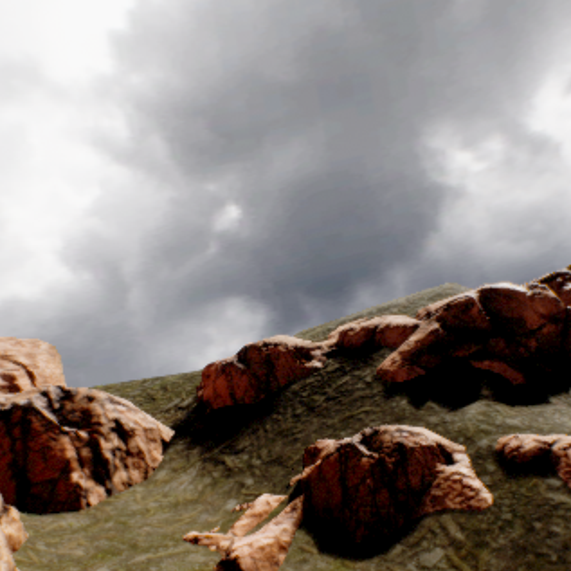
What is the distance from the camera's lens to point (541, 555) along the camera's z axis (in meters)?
15.8

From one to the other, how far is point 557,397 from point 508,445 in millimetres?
5615

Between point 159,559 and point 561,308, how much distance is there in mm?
22118

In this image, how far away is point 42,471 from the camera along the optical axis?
82.6 ft

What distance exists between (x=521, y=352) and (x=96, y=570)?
20913 mm

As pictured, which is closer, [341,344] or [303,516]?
[303,516]

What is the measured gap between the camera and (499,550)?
16.5m

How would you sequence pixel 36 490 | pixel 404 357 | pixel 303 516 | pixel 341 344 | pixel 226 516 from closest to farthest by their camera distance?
pixel 303 516
pixel 226 516
pixel 36 490
pixel 404 357
pixel 341 344

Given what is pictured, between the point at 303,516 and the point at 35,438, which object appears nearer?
the point at 303,516

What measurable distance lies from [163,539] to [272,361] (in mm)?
13752

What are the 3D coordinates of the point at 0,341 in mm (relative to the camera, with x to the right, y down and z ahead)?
(-30288, 6482, 61819)

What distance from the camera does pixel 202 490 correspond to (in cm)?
2541

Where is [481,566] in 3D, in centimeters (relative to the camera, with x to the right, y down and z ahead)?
(593, 854, 1625)

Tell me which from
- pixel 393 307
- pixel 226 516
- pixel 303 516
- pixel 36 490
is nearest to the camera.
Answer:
pixel 303 516

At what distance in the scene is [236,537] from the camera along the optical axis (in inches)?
811

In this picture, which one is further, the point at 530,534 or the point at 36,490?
the point at 36,490

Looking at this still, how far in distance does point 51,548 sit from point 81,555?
1.43 metres

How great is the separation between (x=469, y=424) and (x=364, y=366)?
8.41 metres

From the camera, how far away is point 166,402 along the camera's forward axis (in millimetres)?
39340

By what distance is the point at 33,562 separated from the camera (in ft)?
62.4

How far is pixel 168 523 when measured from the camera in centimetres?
2283

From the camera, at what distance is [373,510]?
19242 millimetres

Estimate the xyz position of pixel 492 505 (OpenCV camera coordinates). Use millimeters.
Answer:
(6954, 7458, 18335)
